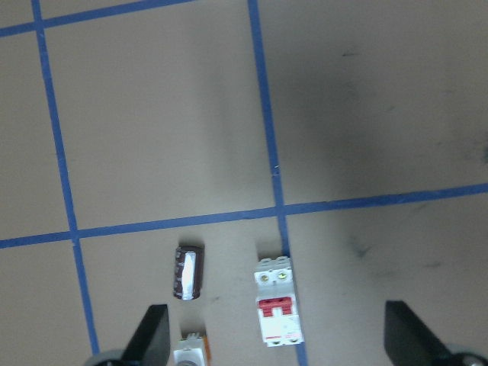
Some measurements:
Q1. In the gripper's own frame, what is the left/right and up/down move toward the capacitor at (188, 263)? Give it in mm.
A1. left 73 mm; down 48 mm

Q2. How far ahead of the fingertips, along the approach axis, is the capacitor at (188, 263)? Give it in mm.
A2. about 208 mm

